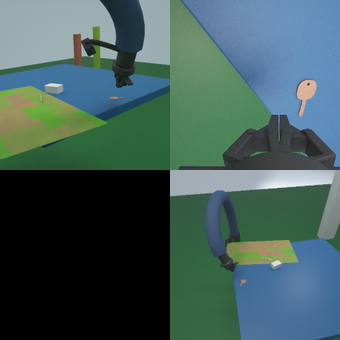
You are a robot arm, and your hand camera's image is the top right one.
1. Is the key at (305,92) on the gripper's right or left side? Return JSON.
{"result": "right"}
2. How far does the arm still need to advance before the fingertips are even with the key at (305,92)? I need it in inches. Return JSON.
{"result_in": 2.8}
